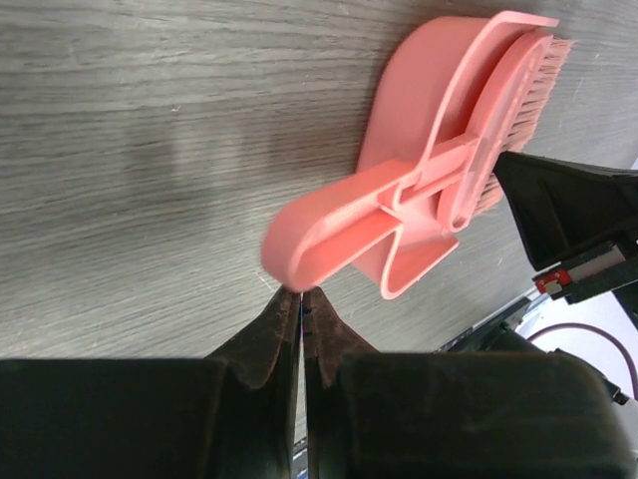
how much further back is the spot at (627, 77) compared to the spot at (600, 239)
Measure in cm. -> 17.3 centimetres, approximately.
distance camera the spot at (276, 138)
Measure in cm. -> Looks like 15.7 centimetres.
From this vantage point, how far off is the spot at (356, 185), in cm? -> About 15.2 centimetres from the camera.
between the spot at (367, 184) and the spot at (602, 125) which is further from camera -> The spot at (602, 125), I'd say.
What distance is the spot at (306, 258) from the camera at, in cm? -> I'd estimate 13.3 centimetres.
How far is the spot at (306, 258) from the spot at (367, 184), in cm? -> Approximately 3.9 centimetres.
